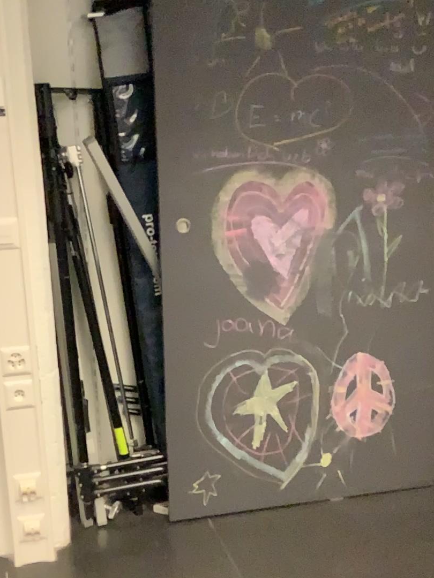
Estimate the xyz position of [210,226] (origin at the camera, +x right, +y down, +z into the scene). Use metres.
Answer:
(-0.02, -0.20, 2.74)

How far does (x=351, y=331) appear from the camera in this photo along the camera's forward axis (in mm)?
2964

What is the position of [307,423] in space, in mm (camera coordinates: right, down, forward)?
(320, 476, 3003)

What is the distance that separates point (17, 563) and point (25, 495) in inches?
9.5

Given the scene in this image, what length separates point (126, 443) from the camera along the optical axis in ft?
10.1

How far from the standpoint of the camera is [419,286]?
3.00 metres

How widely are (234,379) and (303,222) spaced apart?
57cm

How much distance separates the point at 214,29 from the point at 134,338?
1.04 m

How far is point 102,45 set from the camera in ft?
9.18

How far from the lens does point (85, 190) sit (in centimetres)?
291

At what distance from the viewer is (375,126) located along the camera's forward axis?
281 centimetres

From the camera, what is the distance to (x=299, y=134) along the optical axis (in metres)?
2.75

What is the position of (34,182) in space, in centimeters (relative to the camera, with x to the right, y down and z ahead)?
(-53, -31, 248)

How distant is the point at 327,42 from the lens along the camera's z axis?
270 cm

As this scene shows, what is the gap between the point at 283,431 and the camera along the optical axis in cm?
299
